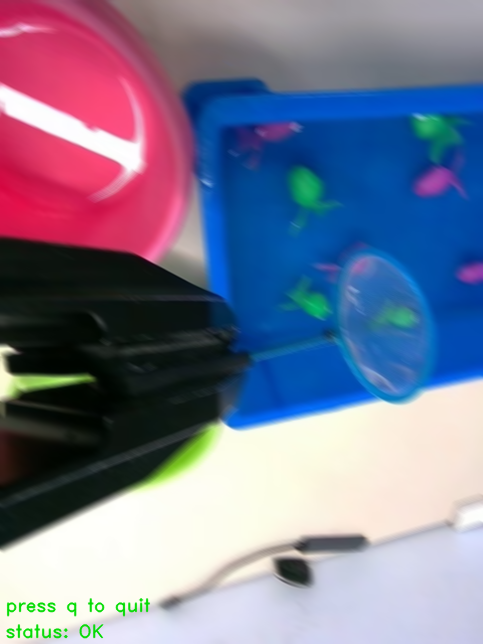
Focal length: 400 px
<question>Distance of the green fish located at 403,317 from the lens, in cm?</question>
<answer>Approximately 19.5 cm.</answer>
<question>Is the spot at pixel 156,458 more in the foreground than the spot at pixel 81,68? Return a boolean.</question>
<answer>true</answer>
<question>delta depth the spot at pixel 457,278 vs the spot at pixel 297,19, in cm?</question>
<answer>Close to 11.6 cm.</answer>
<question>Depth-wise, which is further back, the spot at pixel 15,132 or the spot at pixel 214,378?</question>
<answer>The spot at pixel 15,132, I'd say.</answer>
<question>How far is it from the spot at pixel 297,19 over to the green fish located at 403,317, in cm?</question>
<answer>About 15.1 cm.</answer>
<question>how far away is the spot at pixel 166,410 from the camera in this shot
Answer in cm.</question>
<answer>Close to 6.3 cm.</answer>
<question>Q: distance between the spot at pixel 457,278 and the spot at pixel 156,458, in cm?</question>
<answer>Straight line: 30.1 cm.</answer>
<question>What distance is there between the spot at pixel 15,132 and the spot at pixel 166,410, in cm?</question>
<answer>Close to 18.4 cm.</answer>
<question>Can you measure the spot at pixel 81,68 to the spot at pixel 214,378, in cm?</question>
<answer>Just about 16.7 cm.</answer>
